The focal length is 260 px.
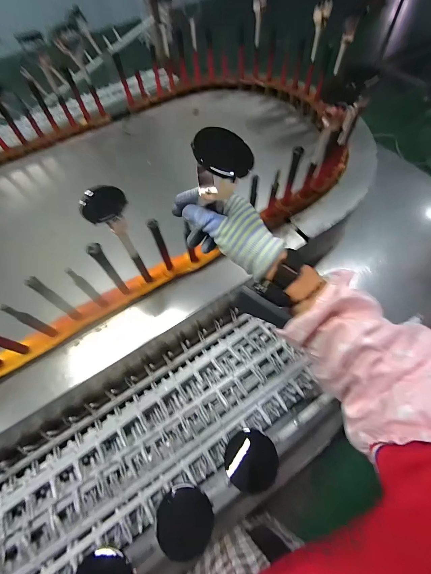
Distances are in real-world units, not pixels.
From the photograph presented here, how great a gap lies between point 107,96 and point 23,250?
651mm

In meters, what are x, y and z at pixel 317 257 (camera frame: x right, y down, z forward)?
(0.304, -0.089, 0.778)

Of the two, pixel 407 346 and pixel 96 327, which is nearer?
pixel 407 346

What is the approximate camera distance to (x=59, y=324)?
50.0 centimetres

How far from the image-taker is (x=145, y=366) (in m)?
0.589

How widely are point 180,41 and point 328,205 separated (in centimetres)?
74.6

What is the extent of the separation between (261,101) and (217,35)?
24.2 centimetres

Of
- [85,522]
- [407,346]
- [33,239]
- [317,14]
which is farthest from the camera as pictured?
[33,239]

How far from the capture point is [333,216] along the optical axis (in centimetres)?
63.3

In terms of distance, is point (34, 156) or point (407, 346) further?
point (34, 156)

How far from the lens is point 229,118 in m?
0.870

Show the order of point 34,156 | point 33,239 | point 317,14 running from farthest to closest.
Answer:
point 33,239 → point 34,156 → point 317,14

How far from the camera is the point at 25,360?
46.7 cm

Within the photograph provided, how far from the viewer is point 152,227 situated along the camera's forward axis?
17.71 inches

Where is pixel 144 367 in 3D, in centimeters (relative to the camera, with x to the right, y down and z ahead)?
(-16.1, 18.1, 58.8)

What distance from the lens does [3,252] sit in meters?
0.909

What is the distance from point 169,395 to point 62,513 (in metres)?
0.284

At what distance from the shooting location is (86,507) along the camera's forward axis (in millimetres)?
490

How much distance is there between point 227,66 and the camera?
3.024 ft

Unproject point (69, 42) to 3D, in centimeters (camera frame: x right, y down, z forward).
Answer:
(-54.7, -92.1, 98.0)

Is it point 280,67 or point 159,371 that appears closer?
point 159,371

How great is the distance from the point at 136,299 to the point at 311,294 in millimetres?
362

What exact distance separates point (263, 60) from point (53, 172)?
2.667 ft
